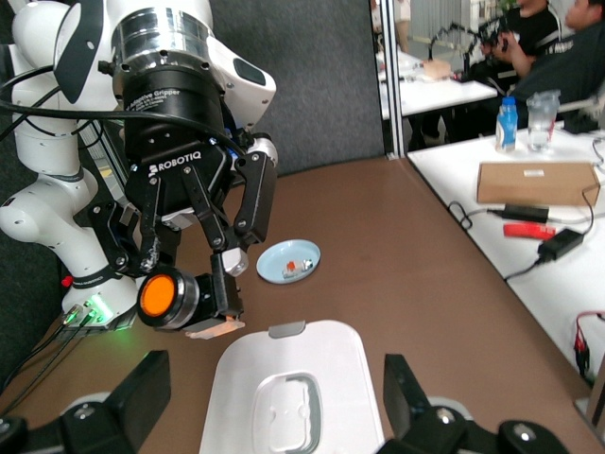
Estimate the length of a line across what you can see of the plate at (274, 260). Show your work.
Actual size ≈ 18.3 cm
Edge pixels: (257, 272), (319, 251)
Apparent size = √((319 − 257)² + (272 − 251)²) = 65 px
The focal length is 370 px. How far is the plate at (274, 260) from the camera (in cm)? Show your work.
Distance from the camera = focal length × actual size / apparent size = 370 × 18.3 / 65 = 104.2 cm
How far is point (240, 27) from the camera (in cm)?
135.8
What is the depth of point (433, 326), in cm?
76.1
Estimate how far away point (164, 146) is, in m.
0.259
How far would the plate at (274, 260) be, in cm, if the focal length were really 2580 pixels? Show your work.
Distance from the camera = focal length × actual size / apparent size = 2580 × 18.3 / 65 = 726.4 cm
